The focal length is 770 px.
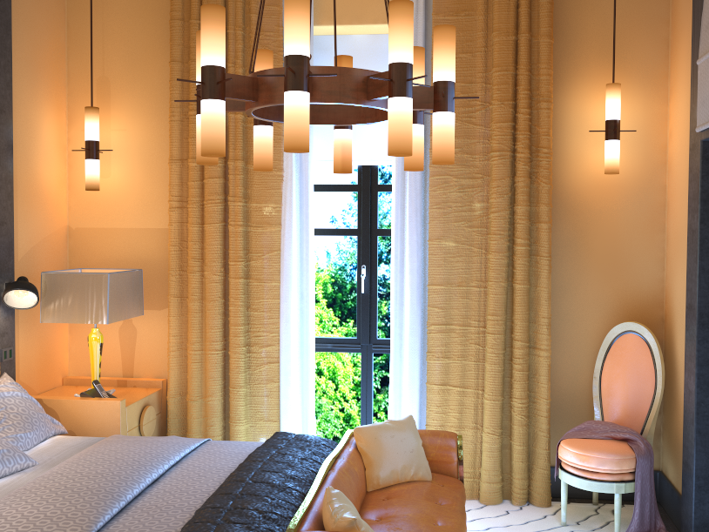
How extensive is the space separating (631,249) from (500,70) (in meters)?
1.38

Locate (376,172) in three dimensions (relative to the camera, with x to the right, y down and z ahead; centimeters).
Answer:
(15, -63, 521)

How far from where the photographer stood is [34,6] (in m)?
4.85

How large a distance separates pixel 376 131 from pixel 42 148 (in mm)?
2140

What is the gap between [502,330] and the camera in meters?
4.67

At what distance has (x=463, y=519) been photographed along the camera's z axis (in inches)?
140

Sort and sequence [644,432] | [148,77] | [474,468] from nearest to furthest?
[644,432] → [474,468] → [148,77]

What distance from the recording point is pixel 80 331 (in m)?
5.31

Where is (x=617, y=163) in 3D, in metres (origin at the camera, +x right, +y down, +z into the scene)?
(1.55, -0.61, 4.51)

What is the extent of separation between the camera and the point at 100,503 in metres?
3.13

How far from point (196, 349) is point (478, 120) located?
2.28 metres

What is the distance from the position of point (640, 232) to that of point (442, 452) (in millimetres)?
1897

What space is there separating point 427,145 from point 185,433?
7.95 ft

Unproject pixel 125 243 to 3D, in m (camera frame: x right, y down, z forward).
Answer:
(-1.53, -0.15, 5.23)

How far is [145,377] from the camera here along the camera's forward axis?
5252 mm

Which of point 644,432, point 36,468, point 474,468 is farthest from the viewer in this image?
point 474,468

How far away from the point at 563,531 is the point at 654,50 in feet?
9.58

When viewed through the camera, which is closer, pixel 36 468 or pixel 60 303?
pixel 36 468

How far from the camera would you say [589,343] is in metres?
4.81

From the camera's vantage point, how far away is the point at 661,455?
4.77 metres

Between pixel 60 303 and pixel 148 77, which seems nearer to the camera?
pixel 60 303

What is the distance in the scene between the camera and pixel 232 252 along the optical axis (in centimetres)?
491

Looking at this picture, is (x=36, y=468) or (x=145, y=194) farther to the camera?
(x=145, y=194)
